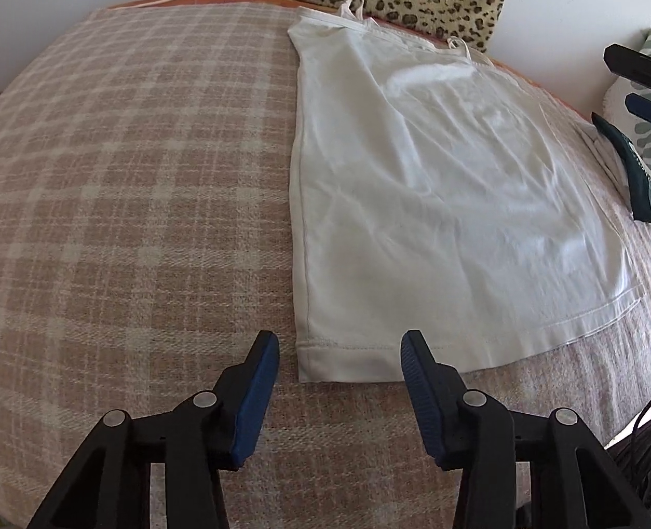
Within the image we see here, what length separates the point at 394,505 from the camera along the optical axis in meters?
0.098

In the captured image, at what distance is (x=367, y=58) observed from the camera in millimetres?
254

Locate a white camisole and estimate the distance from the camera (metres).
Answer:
(431, 181), 0.182 metres

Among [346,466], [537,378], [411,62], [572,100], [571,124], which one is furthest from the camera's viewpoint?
[572,100]

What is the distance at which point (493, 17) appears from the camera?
14.16 inches

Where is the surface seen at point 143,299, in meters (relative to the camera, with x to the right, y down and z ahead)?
(-0.075, 0.015, 0.117)

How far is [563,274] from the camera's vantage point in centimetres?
17.7

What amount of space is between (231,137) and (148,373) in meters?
0.135

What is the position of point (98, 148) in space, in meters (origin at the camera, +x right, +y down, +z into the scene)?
(-0.137, -0.068, 0.147)

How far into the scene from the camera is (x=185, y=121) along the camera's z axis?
0.562 feet

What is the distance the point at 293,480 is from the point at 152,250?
0.362 ft

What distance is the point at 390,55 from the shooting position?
0.268 m

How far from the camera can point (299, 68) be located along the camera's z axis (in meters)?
0.220

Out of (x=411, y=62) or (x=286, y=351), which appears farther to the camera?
(x=411, y=62)

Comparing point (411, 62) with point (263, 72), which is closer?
point (263, 72)

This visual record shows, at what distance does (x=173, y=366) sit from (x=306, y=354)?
0.052 meters

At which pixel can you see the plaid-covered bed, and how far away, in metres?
(104, 181), 0.138 metres

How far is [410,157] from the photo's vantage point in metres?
0.188

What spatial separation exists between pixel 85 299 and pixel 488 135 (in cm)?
30.6
